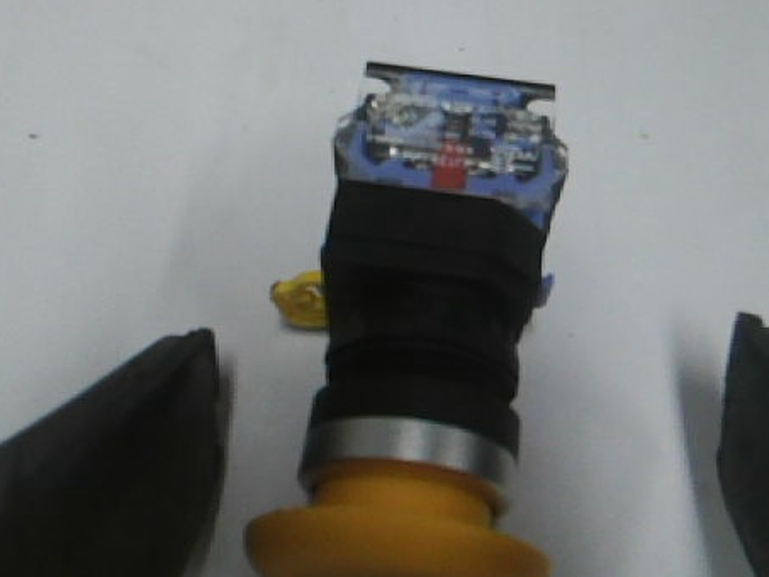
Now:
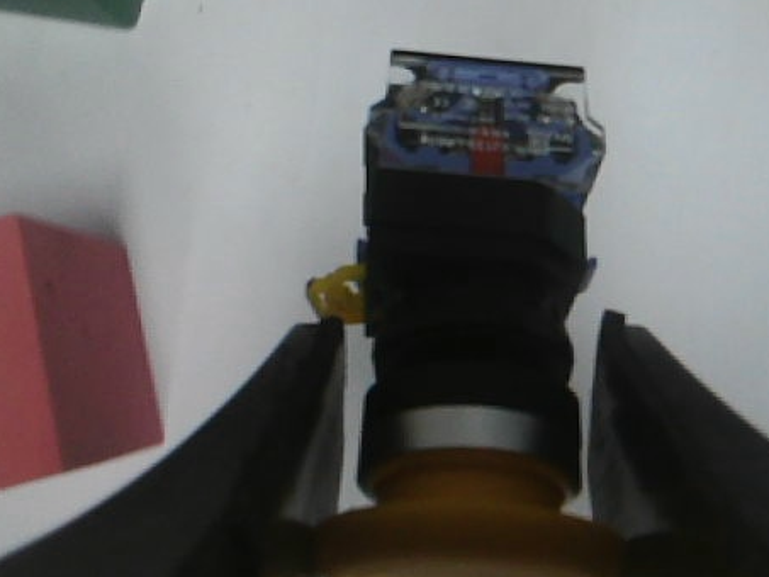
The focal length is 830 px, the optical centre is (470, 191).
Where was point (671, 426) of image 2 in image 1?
on the gripper
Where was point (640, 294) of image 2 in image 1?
hidden
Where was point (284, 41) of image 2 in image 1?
out of view
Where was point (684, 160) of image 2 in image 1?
hidden
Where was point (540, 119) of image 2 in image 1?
moved
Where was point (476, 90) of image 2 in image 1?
moved
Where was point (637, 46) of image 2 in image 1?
[342, 71]
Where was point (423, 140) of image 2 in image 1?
moved
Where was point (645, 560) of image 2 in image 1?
on the gripper
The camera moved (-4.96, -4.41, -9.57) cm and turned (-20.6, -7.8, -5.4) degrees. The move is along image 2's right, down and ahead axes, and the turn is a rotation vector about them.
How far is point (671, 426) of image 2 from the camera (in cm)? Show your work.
Match in image 1: it moves with the camera, so can't triangulate
Depth ≈ 8.8 cm
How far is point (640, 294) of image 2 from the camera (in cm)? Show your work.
Match in image 1: hidden, so can't triangulate
Depth ≈ 24.3 cm
